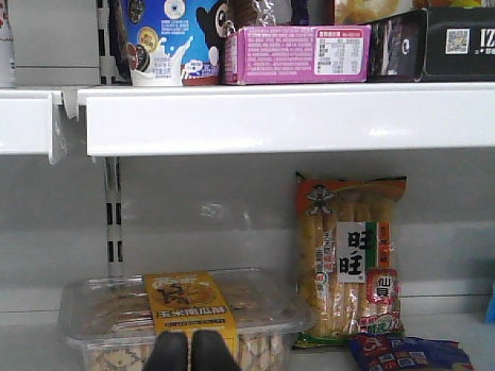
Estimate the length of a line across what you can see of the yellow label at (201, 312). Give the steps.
Actual size: about 7.3 cm
Edge pixels: (153, 315), (229, 311)
Size in the image = sqrt((229 - 153)^2 + (315 - 311)^2) = 76 px
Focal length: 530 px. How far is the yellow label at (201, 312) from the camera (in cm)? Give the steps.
Distance from the camera = focal length * actual size / size in the image = 530 * 7.3 / 76 = 50.9 cm
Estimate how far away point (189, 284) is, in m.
0.565
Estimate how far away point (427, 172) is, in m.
0.672
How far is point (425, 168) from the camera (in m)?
0.670
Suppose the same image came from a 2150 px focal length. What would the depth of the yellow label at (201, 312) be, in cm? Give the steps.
Distance from the camera = focal length * actual size / size in the image = 2150 * 7.3 / 76 = 206.5 cm
